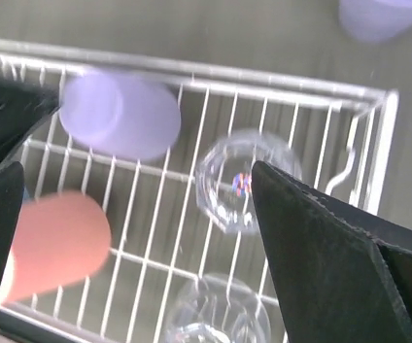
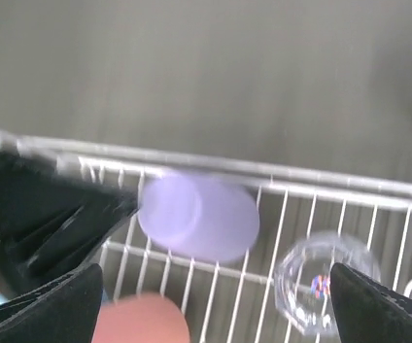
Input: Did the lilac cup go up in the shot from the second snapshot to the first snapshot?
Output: Yes.
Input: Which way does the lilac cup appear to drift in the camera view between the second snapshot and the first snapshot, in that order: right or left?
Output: Left.
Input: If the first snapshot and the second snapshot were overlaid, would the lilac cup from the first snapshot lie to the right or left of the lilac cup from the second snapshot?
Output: Left.
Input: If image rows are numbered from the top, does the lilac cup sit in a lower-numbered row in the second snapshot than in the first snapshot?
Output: No.
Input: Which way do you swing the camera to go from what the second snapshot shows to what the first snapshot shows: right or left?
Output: Right.
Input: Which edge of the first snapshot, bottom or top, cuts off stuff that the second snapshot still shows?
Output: Top.
